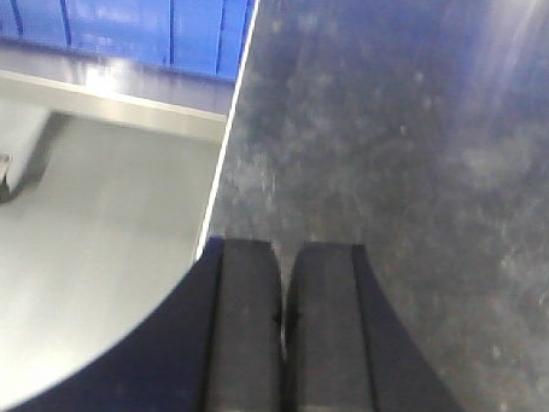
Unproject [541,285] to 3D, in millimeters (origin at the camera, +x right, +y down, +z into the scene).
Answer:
(115, 34, 264)

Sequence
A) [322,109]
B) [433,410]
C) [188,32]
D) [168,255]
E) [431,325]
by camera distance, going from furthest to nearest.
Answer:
[168,255], [188,32], [322,109], [431,325], [433,410]

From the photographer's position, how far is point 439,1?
1.160ft

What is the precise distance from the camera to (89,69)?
803mm

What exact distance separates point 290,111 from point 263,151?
2.9 cm

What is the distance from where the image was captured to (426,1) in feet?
1.15

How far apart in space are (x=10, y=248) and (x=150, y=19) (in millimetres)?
587

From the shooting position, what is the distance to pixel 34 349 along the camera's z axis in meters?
1.03

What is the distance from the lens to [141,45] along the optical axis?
0.80 meters

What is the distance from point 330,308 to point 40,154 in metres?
1.25

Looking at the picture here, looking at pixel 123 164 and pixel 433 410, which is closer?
pixel 433 410

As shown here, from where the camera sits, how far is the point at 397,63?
0.32m

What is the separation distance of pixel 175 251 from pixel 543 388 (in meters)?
0.97

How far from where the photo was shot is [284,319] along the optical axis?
0.339 feet

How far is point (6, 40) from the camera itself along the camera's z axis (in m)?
0.81

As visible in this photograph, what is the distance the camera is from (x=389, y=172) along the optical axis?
0.927ft

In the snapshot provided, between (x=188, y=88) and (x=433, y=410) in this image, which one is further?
(x=188, y=88)

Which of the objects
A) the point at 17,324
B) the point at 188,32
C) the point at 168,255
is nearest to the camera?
the point at 188,32

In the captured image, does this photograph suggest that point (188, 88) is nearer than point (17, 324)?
Yes

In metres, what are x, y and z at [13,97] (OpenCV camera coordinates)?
(-0.357, -0.149, 0.811)

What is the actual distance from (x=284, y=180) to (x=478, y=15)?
174 mm

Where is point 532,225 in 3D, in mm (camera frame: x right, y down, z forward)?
(118, 9, 279)
